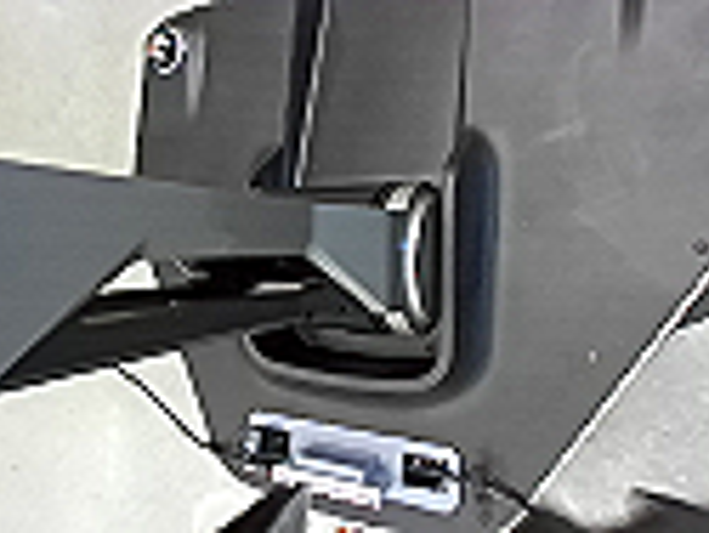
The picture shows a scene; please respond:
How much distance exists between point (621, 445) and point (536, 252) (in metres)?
0.405

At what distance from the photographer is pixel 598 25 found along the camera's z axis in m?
0.388

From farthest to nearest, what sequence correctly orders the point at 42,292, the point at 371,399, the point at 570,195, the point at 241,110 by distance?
the point at 241,110, the point at 371,399, the point at 570,195, the point at 42,292

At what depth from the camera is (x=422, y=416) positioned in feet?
1.402

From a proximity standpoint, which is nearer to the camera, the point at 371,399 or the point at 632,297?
the point at 632,297

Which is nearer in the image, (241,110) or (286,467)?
(286,467)

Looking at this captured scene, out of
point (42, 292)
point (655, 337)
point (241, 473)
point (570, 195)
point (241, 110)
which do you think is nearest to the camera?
point (42, 292)

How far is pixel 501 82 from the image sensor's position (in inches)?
16.48

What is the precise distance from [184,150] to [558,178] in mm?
421

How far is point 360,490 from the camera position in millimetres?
421

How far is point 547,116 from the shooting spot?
39.9cm

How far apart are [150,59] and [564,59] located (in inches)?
18.82

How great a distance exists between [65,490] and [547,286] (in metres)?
1.165

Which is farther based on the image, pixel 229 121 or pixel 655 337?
pixel 229 121

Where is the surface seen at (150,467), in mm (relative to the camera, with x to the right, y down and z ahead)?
(-394, 392, 1031)

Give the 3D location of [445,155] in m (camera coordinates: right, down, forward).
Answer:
(0.084, -0.102, 0.464)

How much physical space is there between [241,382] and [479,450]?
257 mm

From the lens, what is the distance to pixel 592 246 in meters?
0.372

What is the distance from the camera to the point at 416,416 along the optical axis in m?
0.430

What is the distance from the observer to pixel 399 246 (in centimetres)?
36.2

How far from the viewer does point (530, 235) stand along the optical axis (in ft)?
1.289

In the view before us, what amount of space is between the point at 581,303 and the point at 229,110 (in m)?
0.420

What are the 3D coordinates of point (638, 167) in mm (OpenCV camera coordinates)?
(211, -74, 366)
